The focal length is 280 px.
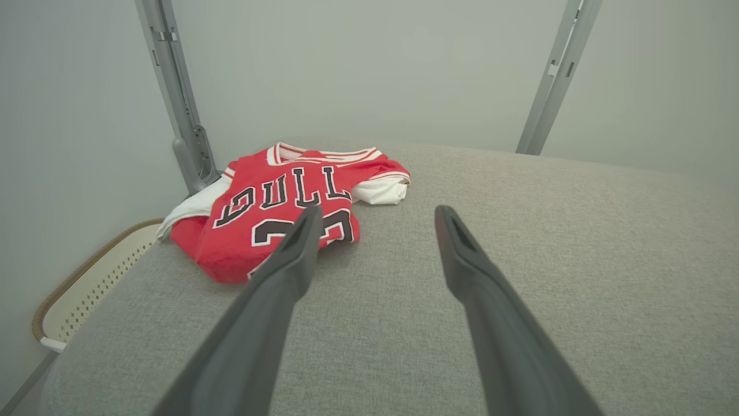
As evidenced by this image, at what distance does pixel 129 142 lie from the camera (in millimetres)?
595

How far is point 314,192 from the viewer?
28.4 cm

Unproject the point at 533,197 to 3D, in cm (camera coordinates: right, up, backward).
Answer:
(22.0, 0.2, -37.4)

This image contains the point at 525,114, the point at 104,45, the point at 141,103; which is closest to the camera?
the point at 104,45

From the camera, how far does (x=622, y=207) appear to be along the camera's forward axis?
1.209 feet

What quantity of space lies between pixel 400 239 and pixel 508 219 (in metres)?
0.135

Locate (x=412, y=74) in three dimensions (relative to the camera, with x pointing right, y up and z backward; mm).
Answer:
(115, 329, -740)

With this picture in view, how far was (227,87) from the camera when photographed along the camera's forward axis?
80.2 centimetres

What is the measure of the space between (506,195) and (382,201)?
0.563 ft

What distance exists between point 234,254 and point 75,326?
50.1 centimetres

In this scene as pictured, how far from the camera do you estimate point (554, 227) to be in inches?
12.70

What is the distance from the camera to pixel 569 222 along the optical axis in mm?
333

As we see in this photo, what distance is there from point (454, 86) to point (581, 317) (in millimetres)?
650

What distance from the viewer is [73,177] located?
18.64 inches

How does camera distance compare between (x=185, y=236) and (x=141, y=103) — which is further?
(x=141, y=103)

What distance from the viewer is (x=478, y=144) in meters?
0.821

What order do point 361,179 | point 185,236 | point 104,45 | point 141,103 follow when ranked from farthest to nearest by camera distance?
point 141,103 > point 104,45 > point 361,179 > point 185,236

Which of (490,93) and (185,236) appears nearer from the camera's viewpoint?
(185,236)

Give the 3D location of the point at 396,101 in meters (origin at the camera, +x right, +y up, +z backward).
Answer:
(0.078, 0.271, -0.781)

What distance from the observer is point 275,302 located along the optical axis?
69 mm

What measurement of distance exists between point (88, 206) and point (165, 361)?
0.491 meters

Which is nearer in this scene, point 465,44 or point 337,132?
point 465,44

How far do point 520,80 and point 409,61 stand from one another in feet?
0.959
